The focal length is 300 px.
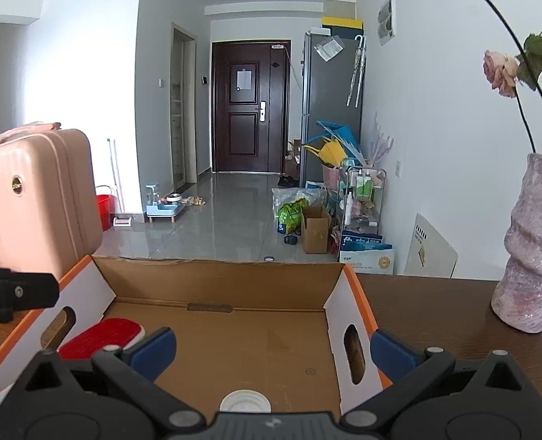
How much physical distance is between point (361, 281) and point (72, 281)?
1.299 ft

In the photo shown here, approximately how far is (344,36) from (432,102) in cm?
179.5

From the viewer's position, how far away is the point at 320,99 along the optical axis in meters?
2.636

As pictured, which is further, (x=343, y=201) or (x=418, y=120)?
(x=343, y=201)

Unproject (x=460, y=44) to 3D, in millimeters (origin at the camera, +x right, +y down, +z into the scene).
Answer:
(694, -692, 817)

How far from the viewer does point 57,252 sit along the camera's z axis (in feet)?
1.142

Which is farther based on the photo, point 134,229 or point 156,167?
point 156,167

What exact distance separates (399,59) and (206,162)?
3446 mm

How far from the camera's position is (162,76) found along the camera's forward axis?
9.119 ft

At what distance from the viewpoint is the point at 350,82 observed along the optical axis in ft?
8.320

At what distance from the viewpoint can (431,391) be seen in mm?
62

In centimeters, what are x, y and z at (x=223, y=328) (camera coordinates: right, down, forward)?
(-5.5, 12.3, 32.6)

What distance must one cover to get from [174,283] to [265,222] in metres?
2.422

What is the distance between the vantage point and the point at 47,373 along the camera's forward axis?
0.060 m

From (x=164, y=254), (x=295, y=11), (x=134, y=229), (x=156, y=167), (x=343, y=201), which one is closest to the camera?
(x=343, y=201)

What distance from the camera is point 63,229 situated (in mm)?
359

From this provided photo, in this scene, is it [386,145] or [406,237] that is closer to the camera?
[406,237]

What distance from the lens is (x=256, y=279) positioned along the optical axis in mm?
345

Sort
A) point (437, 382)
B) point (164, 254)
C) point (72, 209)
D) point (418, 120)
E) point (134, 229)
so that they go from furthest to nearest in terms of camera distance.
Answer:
point (134, 229), point (164, 254), point (418, 120), point (72, 209), point (437, 382)

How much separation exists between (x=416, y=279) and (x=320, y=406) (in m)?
0.294

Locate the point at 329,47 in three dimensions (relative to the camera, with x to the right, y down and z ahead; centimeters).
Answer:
(52.8, -162.3, 243.0)

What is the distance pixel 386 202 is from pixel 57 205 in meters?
1.760

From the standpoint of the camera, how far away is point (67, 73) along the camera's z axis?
219.3 cm
